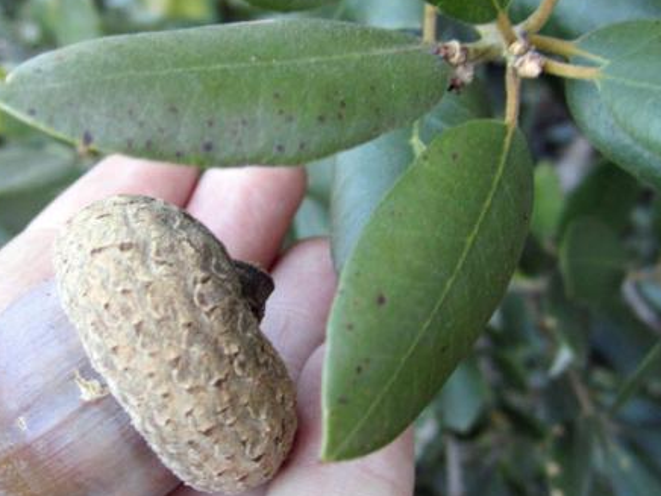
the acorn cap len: 4 centimeters.
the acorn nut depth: 17 centimeters.
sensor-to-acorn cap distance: 17 centimeters.
